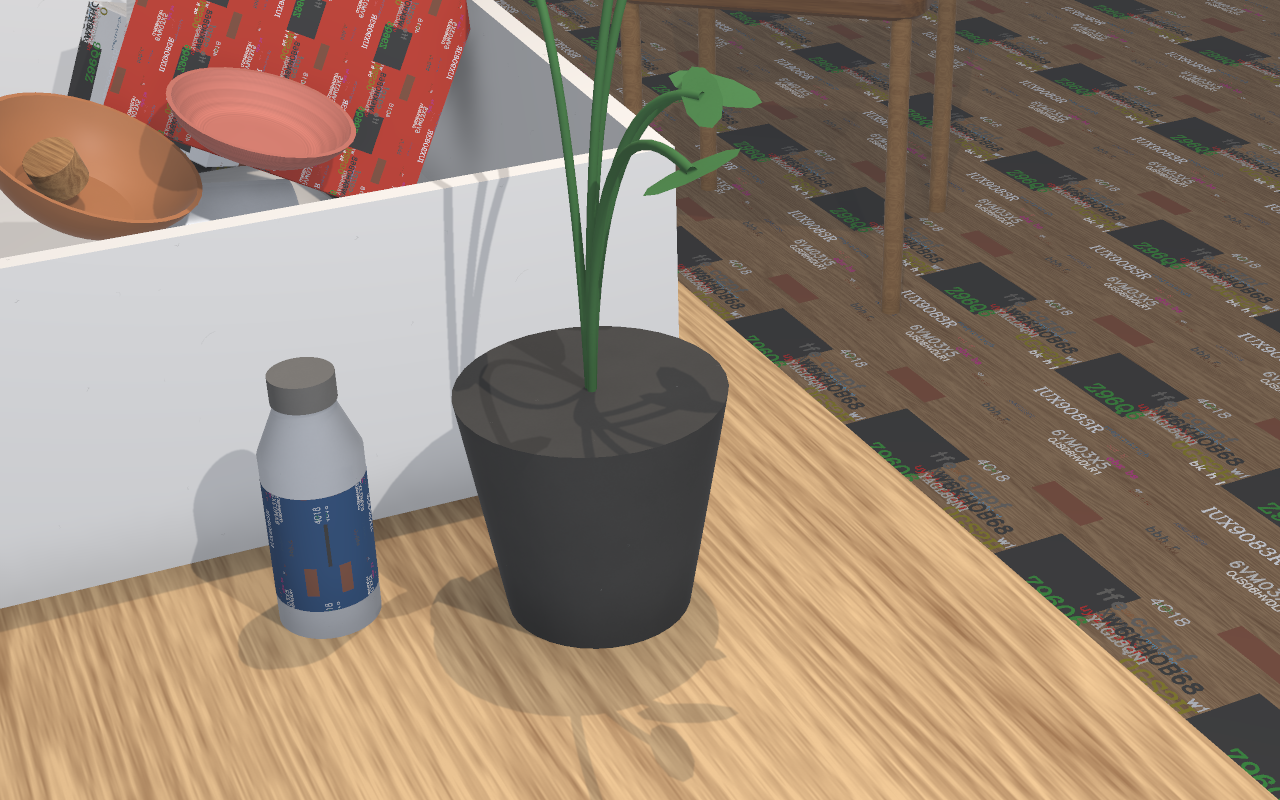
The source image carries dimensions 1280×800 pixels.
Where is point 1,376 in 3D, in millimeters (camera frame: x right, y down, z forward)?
(-285, -10, 848)

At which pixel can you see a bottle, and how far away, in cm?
[316,504], 83.5 cm

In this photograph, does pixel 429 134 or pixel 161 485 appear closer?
pixel 161 485

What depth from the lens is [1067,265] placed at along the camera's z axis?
111.91 inches

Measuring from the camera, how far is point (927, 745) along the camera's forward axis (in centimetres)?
79.0

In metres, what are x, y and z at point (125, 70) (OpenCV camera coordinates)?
(-0.312, -0.200, 1.152)

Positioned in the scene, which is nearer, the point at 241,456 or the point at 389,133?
the point at 241,456

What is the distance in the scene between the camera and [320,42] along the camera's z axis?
1.163 m

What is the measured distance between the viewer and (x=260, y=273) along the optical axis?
0.875 m

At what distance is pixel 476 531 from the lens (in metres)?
0.945

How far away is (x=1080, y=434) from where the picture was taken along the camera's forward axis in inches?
94.49

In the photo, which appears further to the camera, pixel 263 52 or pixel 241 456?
pixel 263 52

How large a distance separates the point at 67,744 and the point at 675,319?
0.363m

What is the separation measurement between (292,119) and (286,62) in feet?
0.120

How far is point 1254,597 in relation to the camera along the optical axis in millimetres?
2078

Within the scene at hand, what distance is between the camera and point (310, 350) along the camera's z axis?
2.960 feet

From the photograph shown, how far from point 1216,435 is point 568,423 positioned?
1747 millimetres

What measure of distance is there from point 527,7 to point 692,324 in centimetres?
303.8
